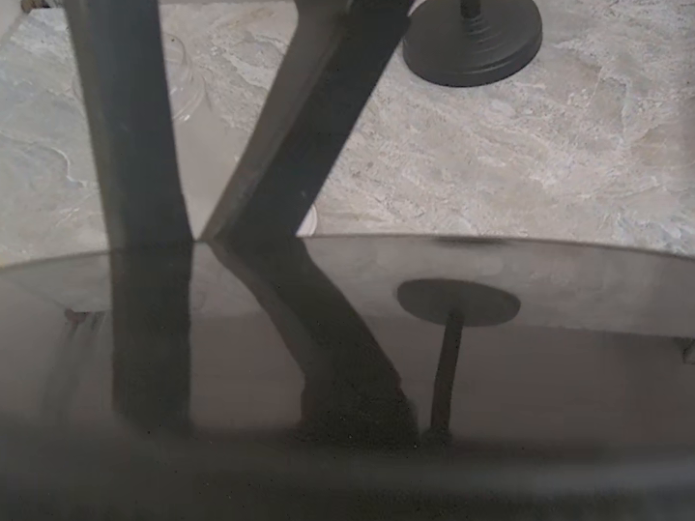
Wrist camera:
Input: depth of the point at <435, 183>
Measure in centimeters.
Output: ~47.4 cm
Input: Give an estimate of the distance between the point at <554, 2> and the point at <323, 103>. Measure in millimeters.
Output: ~530 mm
